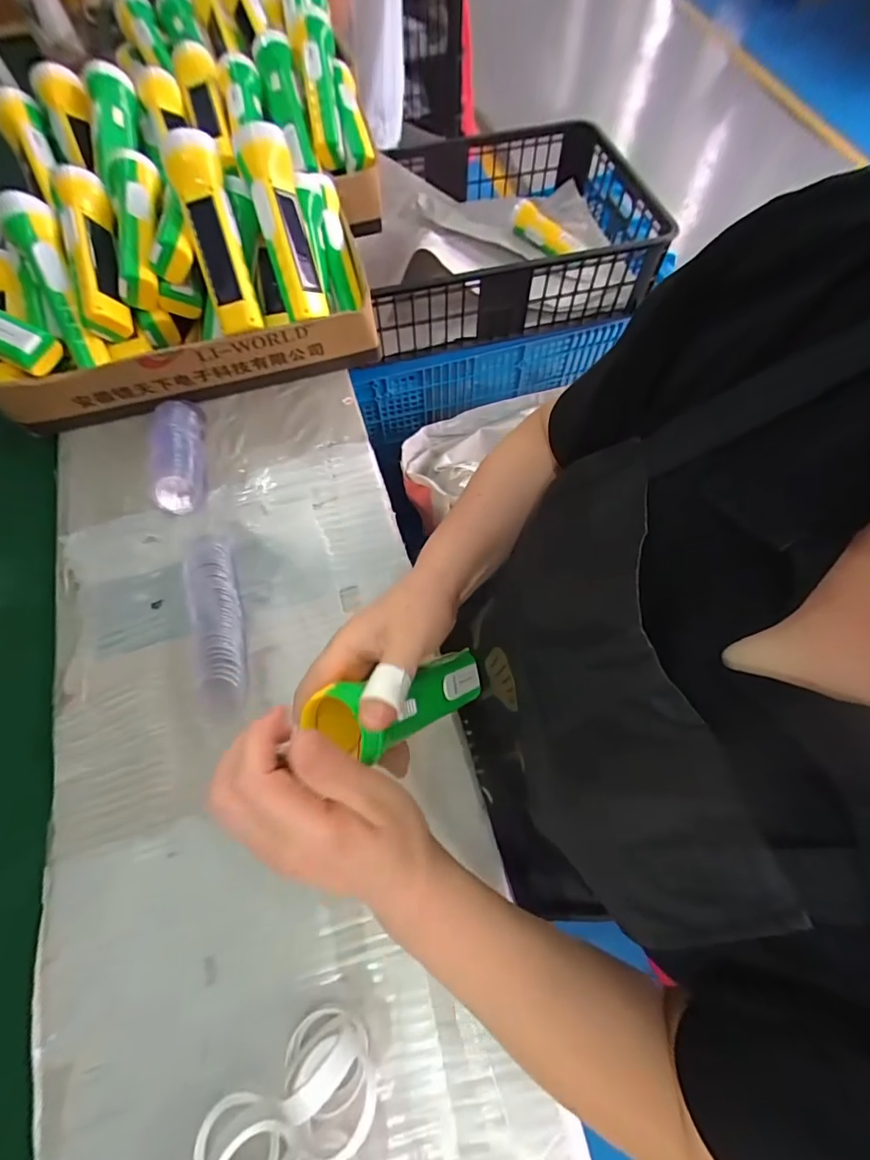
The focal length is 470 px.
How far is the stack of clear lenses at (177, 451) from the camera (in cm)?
49.2
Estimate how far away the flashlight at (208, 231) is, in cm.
45.6
